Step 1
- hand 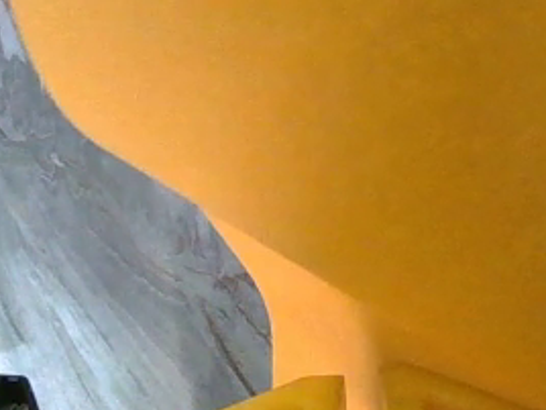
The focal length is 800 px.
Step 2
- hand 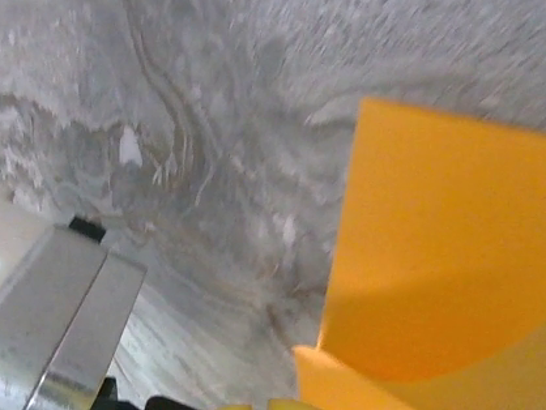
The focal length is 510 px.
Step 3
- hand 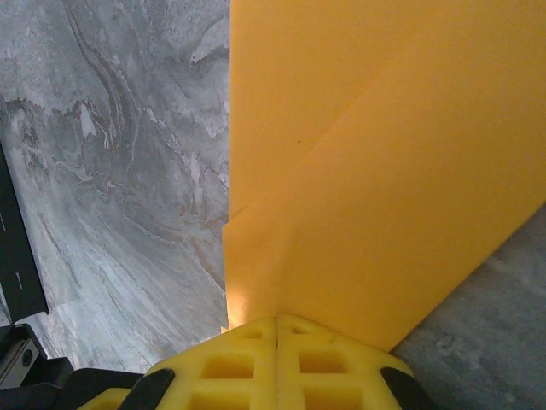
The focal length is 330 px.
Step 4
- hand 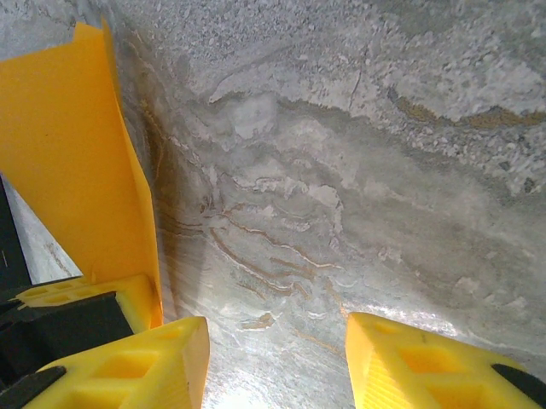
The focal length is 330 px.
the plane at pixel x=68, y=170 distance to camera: 171 mm
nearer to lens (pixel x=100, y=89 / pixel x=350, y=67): pixel x=350, y=67
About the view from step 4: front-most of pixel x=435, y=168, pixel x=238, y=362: pixel x=435, y=168
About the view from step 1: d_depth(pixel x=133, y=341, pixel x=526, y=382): 124 mm
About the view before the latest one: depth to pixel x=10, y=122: 347 mm
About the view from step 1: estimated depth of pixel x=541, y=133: 66 mm
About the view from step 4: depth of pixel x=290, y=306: 139 mm
